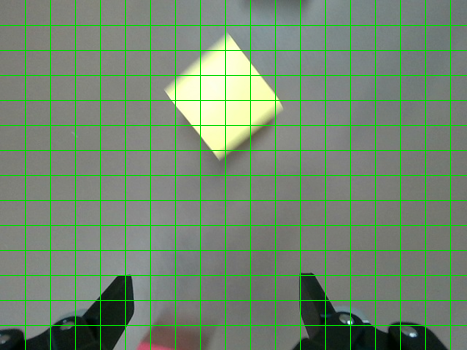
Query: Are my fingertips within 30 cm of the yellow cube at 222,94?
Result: yes
